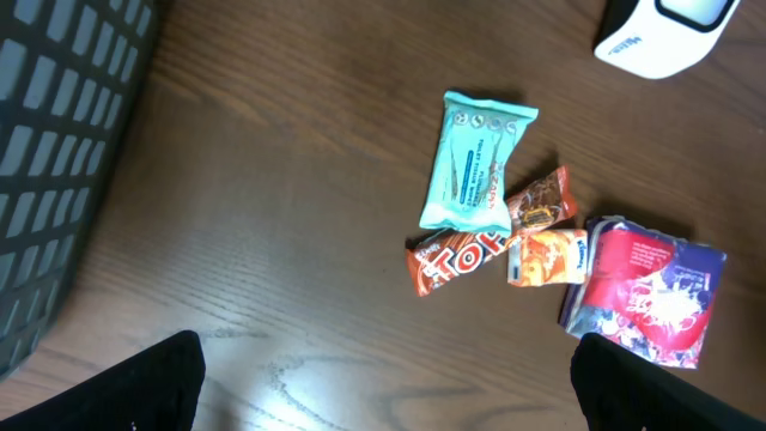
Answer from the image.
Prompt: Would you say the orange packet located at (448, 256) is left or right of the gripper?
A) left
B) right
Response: B) right

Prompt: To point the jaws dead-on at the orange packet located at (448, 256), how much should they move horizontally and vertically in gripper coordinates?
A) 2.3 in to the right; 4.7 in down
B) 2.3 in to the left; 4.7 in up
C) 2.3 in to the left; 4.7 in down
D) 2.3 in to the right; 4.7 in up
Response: A) 2.3 in to the right; 4.7 in down

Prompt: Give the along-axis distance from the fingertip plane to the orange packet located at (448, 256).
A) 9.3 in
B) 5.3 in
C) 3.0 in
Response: A) 9.3 in

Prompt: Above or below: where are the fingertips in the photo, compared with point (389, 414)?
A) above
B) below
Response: A) above

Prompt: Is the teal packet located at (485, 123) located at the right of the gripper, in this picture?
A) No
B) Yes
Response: B) Yes

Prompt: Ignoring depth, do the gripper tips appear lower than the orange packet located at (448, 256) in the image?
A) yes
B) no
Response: A) yes

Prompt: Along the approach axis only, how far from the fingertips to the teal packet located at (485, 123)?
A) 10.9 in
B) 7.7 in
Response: A) 10.9 in

